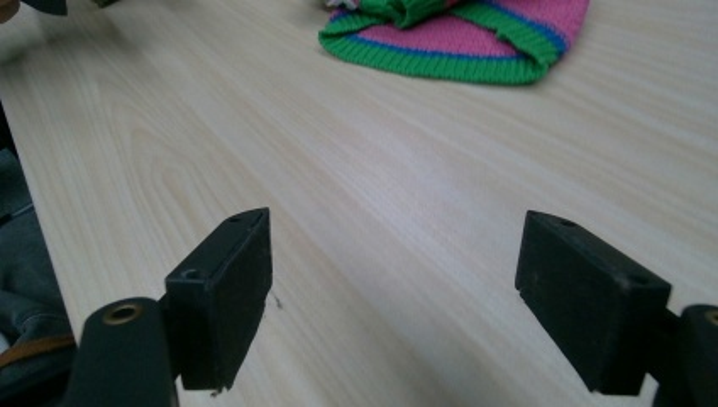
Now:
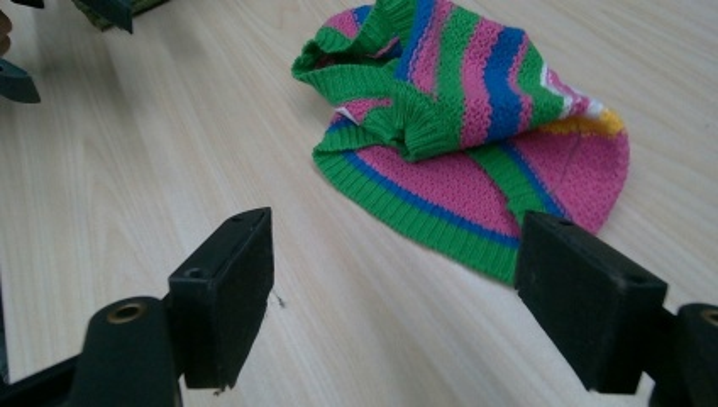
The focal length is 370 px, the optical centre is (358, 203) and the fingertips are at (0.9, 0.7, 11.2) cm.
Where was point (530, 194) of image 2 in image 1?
[515, 23]
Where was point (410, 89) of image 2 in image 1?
out of view
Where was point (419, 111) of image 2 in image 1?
out of view
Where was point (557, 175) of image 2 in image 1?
[534, 8]
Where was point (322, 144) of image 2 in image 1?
[326, 30]
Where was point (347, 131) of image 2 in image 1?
[346, 20]
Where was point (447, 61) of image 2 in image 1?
out of view
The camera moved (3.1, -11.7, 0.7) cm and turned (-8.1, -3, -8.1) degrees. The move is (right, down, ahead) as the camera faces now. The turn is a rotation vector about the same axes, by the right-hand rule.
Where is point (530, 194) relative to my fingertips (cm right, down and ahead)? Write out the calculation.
In image 1: (515, 23)
Lens distortion: small
Corrected for the turn = (515, 23) rotated by (8.1, 3, 8.1) degrees = (583, -24)
Shift in y = -24 - 194 = -218 px
Pixels from centre = -24 - 203 = -227 px
Depth = (focal length * move down - pixels from centre * move ahead) / shift = (370 * (-11.7) - (-227) * 0.7) / (-218) = (-4329 - (-158.9)) / (-218) = -4170.1 / (-218) = 19.1 cm
Right of the camera = (x - centre x) * depth / focal length = (530 - 358) * 19.1 / 370 = 8.9 cm
Down from the camera = (y - centre y) * depth / focal length = (194 - 203) * 19.1 / 370 = -0.5 cm
Offset = (right, down, depth) - fingertips = (8.9, -0.5, 19.1) - (0.9, 0.7, 11.2) = (8.0, -1.2, 7.9) cm
If I closed now, would that point be between the fingertips? no
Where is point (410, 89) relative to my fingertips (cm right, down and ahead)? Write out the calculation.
In image 1: out of view, so can't triangulate
Depth by eye ~ 18.3 cm
Right of the camera = (x - centre x) * depth / focal length = (410 - 358) * 18.3 / 370 = 2.6 cm
Down from the camera = (y - centre y) * depth / focal length = (89 - 203) * 18.3 / 370 = -5.6 cm
Offset = (right, down, depth) - fingertips = (2.6, -5.6, 18.3) - (0.9, 0.7, 11.2) = (1.7, -6.3, 7.1) cm
If I closed now, would that point be between the fingertips? no
